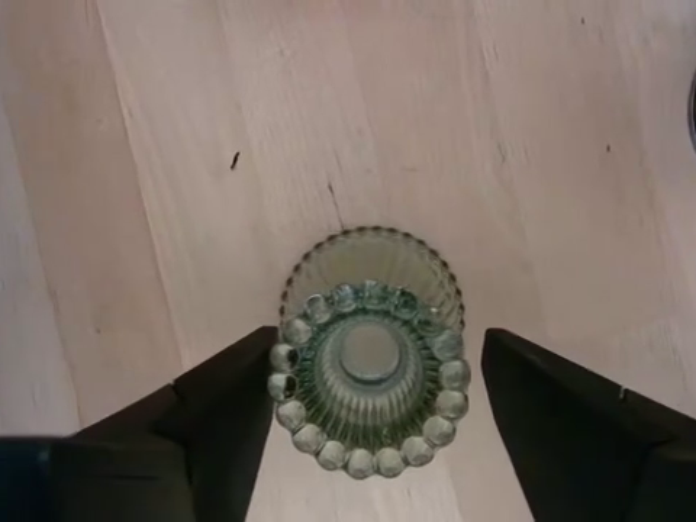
How far is the olive-green narrow-necked candle stick holder at pixel <367, 355> from me, looking through this camera (inches)? No need to be exact. Answer in JSON. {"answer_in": 4}
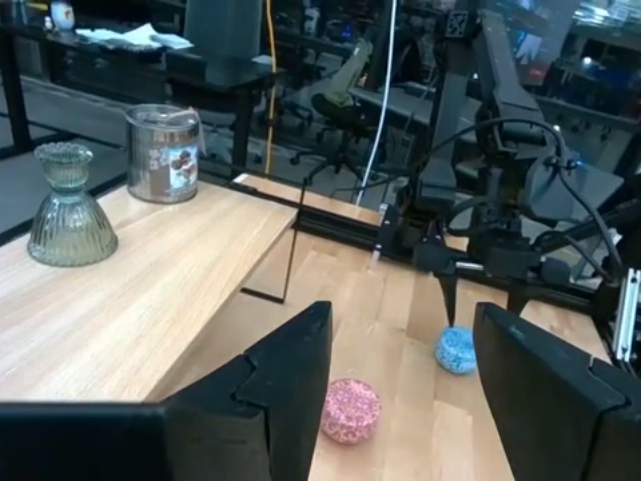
How far is pixel <295, 114> from me, looking through this camera (inches)? No need to be exact. Answer in JSON. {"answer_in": 141}
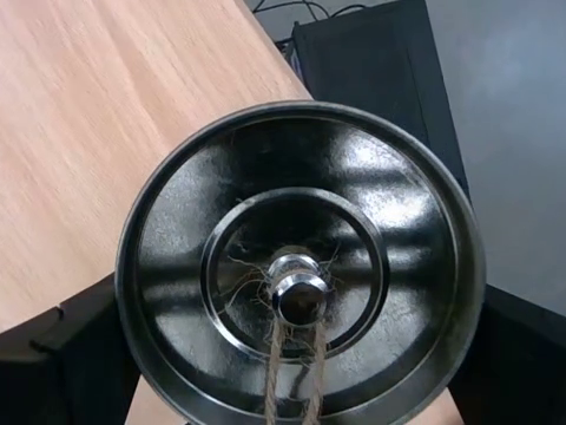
How far is the cup at pixel <298, 266> from me, looking through this camera (inches)? No need to be exact. Answer in JSON. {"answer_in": 3}
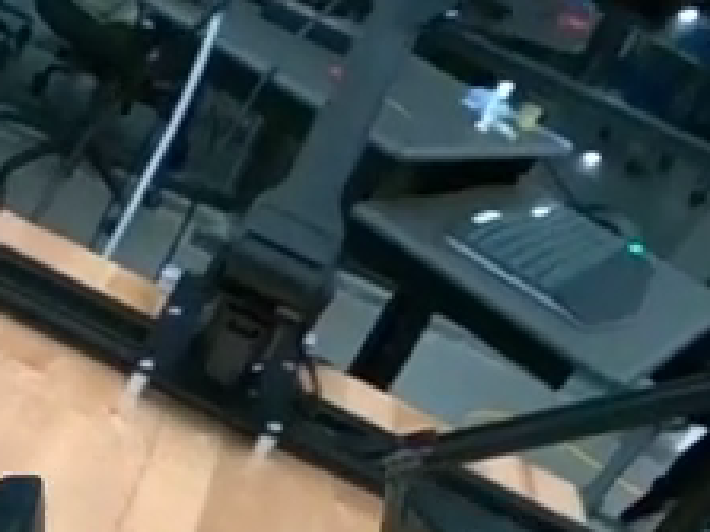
How far is pixel <479, 520> from me, looking through this camera (inches)? No need to be exact. Answer in JSON. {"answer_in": 4}
